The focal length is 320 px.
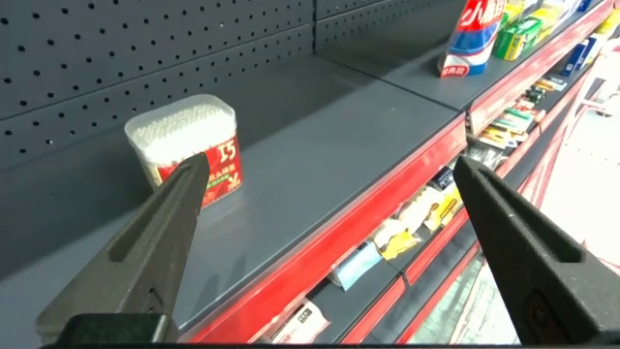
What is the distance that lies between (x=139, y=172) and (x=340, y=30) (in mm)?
474

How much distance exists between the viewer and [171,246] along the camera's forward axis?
0.317 ft

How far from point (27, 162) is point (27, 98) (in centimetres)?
7.7

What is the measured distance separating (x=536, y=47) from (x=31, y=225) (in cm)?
81.5

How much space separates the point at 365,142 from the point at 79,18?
36.0 cm

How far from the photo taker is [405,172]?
36.5cm

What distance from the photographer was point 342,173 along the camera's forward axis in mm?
348

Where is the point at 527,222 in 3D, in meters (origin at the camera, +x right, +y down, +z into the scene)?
(0.066, 0.013, 0.094)

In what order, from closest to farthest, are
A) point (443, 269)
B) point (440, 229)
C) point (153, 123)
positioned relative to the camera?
point (153, 123) → point (440, 229) → point (443, 269)

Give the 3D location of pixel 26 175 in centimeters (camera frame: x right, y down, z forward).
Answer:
(-32.9, -0.3, 36.9)

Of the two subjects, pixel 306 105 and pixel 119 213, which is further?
pixel 306 105

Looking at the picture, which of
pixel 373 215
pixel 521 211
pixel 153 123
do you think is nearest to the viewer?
pixel 521 211

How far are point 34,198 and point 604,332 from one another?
1.493 feet

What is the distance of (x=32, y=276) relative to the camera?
0.278 meters

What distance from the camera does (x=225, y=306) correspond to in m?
0.250

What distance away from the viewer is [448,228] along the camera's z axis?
0.813 meters

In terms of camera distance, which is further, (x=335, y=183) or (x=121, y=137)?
(x=121, y=137)

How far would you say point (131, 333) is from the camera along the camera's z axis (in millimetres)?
62

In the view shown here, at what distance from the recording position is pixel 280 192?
329 millimetres

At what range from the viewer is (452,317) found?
3.679 feet

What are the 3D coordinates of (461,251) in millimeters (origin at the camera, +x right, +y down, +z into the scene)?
(579, 274, 1187)

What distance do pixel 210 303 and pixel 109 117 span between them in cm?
31.0
